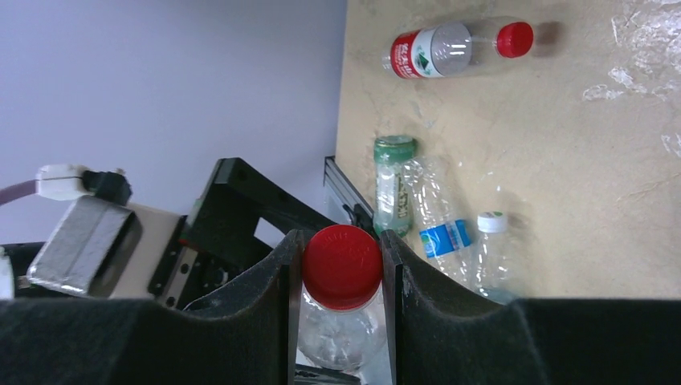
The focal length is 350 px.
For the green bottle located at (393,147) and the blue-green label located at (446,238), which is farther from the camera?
The green bottle
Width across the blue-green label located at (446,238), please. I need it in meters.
0.037m
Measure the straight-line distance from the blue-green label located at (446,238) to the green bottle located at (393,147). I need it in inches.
6.4in
